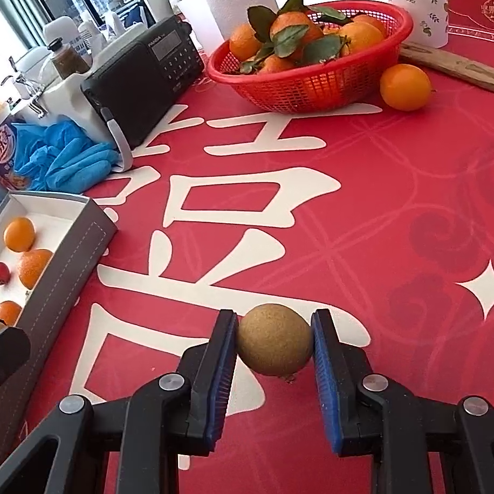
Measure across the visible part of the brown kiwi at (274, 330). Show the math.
Physical size ~ 2.5 cm
Edge pixels: (274, 303), (274, 376)
Size in the image = 376 - 303 = 73 px
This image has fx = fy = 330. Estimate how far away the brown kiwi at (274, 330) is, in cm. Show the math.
Distance from the camera = focal length * physical size / size in the image = 330 * 2.5 / 73 = 11.3 cm
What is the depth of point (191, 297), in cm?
17.3
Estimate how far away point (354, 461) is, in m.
0.10
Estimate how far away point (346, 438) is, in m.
0.06
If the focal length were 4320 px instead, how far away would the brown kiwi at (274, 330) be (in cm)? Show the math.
Distance from the camera = focal length * physical size / size in the image = 4320 * 2.5 / 73 = 147.9 cm
